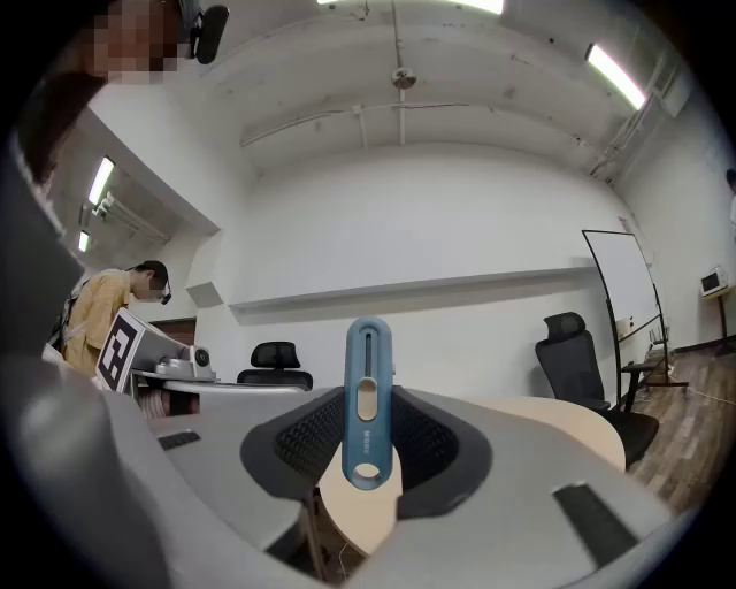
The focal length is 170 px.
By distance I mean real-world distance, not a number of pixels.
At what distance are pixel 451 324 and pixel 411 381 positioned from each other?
1.446 feet

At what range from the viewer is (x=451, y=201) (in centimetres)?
117.4

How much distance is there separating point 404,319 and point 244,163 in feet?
7.226

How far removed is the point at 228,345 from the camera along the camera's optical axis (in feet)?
3.544

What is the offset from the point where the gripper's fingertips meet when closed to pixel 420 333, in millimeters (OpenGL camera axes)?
(335, -191, -958)

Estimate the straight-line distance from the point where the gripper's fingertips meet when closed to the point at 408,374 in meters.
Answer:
1.028

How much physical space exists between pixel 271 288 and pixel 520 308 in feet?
5.844

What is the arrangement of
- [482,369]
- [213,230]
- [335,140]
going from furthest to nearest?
1. [335,140]
2. [213,230]
3. [482,369]

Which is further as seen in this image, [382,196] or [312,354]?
[382,196]

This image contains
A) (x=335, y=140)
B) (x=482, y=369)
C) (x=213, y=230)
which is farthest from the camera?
(x=335, y=140)

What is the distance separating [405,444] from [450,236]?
1.236 meters

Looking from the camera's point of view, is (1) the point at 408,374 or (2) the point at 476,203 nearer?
(1) the point at 408,374

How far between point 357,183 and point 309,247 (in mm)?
712

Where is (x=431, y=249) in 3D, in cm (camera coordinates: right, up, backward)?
(40.9, 29.7, -106.8)

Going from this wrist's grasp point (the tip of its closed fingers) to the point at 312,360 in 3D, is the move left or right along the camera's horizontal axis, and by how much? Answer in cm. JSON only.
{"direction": "left", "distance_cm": 37.0}

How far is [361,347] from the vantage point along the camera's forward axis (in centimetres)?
10.3

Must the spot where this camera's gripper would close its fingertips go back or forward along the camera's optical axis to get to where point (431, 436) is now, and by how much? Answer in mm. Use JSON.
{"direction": "back", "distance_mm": 42}

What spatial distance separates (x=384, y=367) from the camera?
0.323 ft

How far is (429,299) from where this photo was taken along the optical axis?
1.115 m

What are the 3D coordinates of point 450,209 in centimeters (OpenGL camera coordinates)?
(60.9, 63.5, -115.2)

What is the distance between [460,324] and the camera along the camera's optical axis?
1.047m

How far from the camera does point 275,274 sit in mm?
1147

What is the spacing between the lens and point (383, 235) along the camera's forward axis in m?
1.137

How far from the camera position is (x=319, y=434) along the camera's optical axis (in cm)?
7.3

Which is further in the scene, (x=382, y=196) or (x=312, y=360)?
(x=382, y=196)

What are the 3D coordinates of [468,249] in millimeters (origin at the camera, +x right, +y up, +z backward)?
(664, 304, -1040)

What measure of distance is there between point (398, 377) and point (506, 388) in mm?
750
